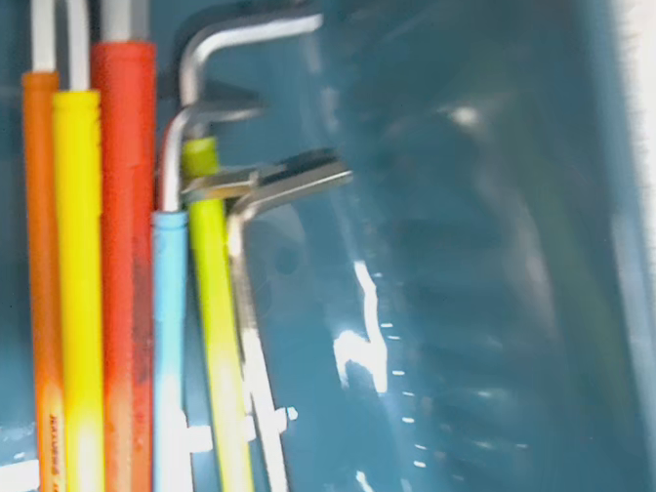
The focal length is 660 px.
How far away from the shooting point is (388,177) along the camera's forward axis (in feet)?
0.534

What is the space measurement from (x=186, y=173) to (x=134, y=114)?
2.0cm

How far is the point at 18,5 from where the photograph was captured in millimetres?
125

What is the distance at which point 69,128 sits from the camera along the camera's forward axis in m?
0.126

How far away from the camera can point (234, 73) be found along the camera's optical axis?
146 mm

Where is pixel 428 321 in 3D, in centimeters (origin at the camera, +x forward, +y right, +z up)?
(17.4, 2.2, -1.8)

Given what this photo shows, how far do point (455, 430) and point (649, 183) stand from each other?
8.5cm

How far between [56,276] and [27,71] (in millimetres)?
41

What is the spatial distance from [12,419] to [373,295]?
0.094 m

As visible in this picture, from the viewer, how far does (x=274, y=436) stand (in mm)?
170

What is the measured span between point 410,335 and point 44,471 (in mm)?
97

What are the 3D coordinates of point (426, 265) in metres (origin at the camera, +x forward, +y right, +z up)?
(0.167, 0.021, -0.005)

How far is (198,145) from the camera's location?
146mm

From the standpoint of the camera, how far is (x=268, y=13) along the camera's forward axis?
0.147m

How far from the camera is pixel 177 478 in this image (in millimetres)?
160

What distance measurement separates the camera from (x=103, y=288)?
5.43 inches

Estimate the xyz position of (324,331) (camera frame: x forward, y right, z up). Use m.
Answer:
(0.171, -0.002, -0.021)
